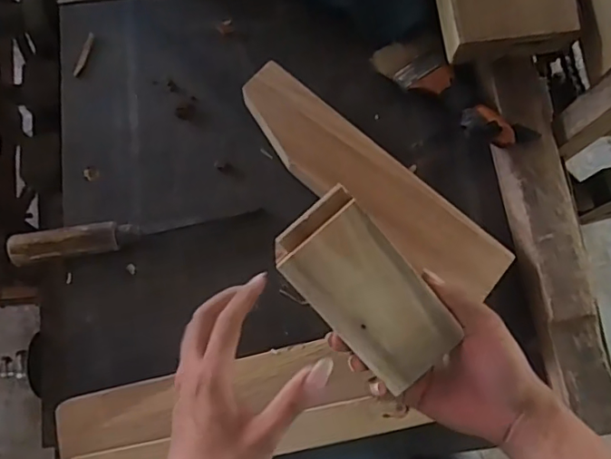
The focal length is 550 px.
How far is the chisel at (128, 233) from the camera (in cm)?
57.4
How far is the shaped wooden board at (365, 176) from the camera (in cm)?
57.7
